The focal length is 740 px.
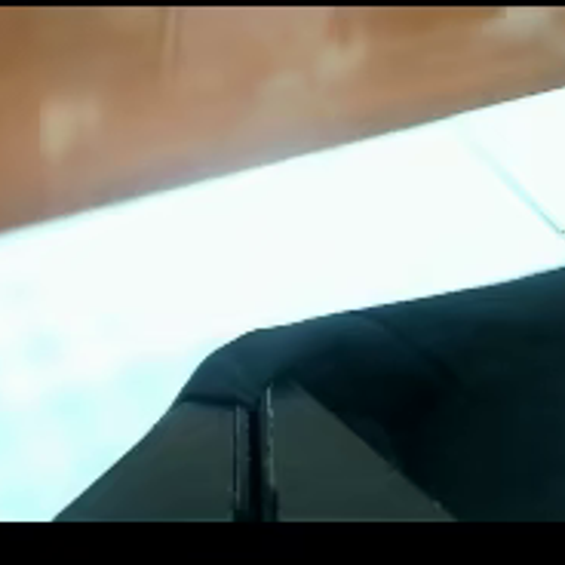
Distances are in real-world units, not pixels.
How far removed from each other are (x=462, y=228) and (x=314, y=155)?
0.743ft

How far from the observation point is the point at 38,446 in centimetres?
68.8

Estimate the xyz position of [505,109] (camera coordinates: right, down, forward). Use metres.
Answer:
(0.361, -0.282, 1.204)

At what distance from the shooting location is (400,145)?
108.9cm

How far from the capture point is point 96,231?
2.840 feet

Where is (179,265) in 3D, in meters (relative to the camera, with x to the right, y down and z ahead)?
(-0.120, -0.020, 0.861)

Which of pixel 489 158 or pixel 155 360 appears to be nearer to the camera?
pixel 155 360

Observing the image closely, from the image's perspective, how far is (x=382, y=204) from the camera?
3.292 ft

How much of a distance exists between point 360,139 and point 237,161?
0.672 feet

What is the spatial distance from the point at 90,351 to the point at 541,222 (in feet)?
2.131

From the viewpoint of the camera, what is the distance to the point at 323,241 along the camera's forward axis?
937mm

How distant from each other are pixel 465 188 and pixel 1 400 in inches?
26.93

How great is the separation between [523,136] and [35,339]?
80.7cm

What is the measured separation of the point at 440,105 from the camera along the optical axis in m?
1.136

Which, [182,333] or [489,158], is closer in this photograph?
[182,333]

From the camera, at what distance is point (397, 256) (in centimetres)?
94.8

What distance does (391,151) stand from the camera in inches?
42.40

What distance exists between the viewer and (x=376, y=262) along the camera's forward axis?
0.933 metres

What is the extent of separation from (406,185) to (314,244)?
19.2 cm

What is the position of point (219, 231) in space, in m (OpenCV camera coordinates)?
(-0.078, -0.063, 0.908)

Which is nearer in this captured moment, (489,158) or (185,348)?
(185,348)
